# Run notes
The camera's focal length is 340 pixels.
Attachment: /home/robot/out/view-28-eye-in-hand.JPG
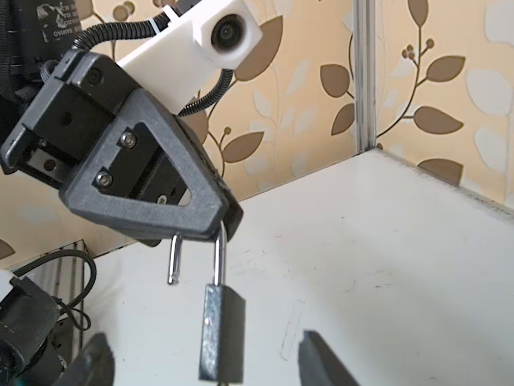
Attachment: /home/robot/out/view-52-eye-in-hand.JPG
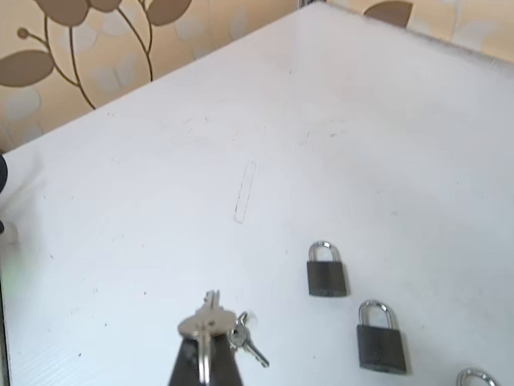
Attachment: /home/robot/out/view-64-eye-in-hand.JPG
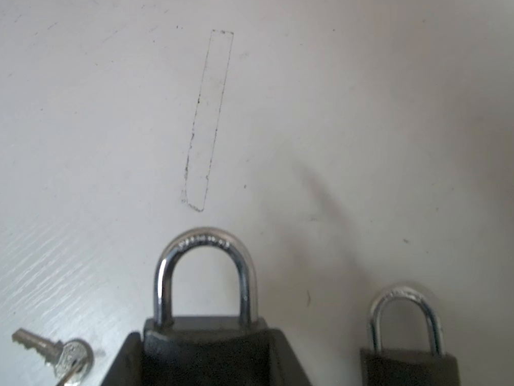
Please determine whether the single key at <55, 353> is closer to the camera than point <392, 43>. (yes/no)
yes
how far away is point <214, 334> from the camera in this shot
8.6 centimeters
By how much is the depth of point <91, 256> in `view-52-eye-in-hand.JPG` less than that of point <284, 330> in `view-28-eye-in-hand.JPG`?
12.5 centimeters
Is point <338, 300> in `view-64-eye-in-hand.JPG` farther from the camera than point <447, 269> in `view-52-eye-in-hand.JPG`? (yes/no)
no
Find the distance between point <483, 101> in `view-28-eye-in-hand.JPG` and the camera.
64.0 centimeters
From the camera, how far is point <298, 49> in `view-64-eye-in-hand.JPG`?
17.3 centimeters
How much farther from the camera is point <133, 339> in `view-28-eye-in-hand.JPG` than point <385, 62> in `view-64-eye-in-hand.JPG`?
33.5 centimeters
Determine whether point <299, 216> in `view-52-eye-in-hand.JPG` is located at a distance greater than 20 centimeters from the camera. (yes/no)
yes
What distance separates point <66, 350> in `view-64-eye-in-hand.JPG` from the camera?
14.8 centimeters
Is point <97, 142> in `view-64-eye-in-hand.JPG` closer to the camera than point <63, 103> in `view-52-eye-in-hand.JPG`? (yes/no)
yes
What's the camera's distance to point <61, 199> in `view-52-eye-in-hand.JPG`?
43.0 centimeters
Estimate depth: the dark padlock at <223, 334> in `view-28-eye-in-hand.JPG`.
11.9 centimeters
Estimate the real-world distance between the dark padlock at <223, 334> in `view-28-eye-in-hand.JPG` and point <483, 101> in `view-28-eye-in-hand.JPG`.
68.2 centimeters
